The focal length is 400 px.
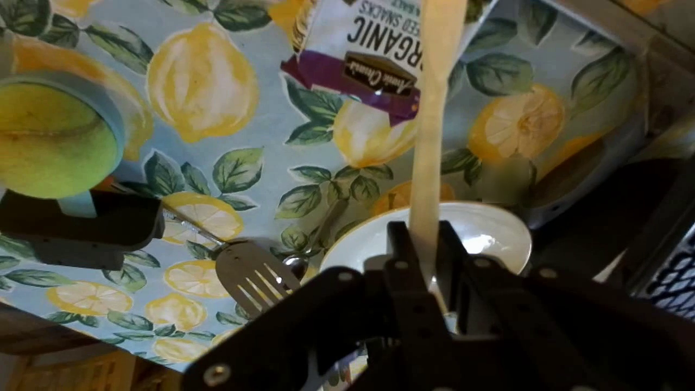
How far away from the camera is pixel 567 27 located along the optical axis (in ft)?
0.872

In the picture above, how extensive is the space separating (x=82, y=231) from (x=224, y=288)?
180mm

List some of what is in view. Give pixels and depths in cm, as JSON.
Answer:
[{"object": "pale fork", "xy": [430, 141], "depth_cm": 15.1}]

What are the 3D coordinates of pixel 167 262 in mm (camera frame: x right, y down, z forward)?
(-181, 63, 394)

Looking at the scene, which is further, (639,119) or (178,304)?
(178,304)

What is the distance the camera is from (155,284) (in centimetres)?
42.0

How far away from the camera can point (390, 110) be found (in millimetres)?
237

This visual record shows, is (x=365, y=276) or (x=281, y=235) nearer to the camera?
(x=365, y=276)

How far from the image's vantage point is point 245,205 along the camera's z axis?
34.8 centimetres

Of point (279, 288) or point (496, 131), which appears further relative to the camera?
point (279, 288)

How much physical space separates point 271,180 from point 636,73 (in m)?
0.293

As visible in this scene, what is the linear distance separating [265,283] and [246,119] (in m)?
0.188

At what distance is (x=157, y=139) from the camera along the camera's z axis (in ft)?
0.939

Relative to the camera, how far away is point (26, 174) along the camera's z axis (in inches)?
8.19

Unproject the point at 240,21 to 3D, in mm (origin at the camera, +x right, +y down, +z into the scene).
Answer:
(-64, -103, 232)

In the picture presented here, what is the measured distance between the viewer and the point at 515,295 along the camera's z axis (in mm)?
103

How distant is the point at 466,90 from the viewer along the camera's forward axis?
0.292m

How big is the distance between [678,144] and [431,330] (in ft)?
1.190
